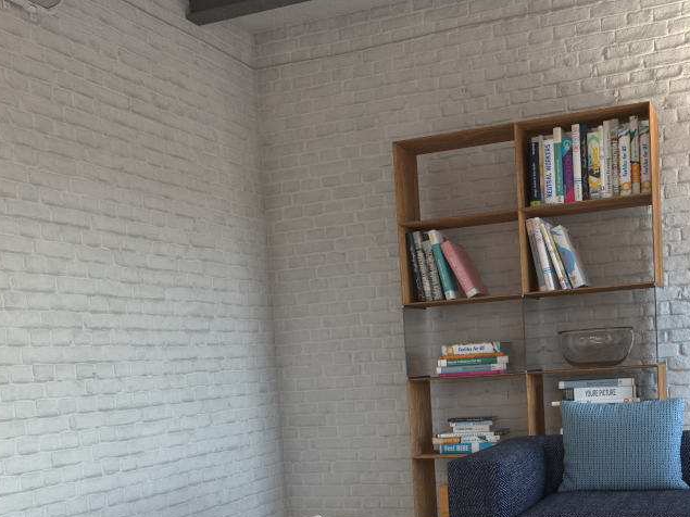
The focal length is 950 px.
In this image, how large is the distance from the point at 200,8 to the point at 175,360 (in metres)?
1.89

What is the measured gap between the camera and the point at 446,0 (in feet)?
18.4

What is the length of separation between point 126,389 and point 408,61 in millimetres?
2491

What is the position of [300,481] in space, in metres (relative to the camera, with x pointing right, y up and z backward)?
(-0.28, -1.37, -5.77)

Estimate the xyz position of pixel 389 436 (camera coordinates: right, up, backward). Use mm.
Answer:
(262, -1039, -5545)

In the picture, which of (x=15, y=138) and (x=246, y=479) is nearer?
(x=15, y=138)

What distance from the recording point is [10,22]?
4.20 meters

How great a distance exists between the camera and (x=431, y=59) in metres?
5.63

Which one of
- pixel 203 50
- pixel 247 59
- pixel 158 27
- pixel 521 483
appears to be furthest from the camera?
pixel 247 59

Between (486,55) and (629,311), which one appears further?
(486,55)

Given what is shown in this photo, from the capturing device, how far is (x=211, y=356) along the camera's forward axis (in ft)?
17.1

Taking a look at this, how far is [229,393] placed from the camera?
17.5 feet

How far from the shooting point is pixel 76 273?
432 cm

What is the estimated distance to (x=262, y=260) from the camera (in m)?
5.88

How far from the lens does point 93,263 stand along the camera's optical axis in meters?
4.44

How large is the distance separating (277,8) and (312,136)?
80cm

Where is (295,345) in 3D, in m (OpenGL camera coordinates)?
(-0.31, -0.53, -5.85)

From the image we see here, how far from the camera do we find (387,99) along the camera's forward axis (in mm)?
5720

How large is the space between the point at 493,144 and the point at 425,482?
190 cm

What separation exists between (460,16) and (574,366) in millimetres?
2049

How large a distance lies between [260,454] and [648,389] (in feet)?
7.40

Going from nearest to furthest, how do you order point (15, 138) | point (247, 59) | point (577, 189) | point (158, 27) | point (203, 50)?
point (15, 138) < point (577, 189) < point (158, 27) < point (203, 50) < point (247, 59)

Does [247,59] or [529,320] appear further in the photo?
[247,59]
